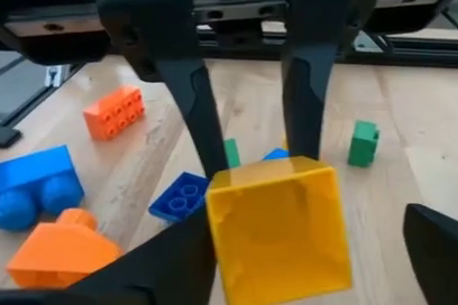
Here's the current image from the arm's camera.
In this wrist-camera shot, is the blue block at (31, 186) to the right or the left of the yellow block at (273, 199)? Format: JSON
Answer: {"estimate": "left"}
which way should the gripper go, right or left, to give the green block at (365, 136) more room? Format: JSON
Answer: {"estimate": "left"}
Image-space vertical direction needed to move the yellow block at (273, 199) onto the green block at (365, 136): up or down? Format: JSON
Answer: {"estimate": "up"}
